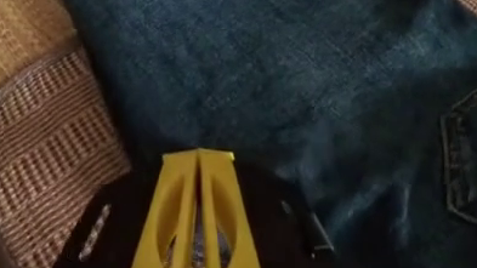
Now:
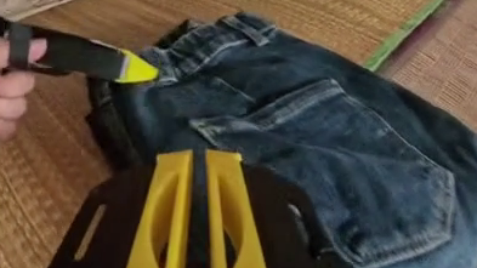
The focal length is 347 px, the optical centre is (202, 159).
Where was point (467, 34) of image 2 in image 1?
out of view
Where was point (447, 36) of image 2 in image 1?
out of view
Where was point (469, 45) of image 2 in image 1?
out of view
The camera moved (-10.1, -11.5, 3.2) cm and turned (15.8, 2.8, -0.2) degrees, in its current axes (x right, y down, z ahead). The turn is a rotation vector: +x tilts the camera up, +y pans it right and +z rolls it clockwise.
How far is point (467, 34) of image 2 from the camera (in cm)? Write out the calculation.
Same point in image 1: out of view, so can't triangulate
Estimated depth ~ 55.0 cm
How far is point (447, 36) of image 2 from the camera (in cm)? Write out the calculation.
Same point in image 1: out of view, so can't triangulate
Estimated depth ~ 53.7 cm
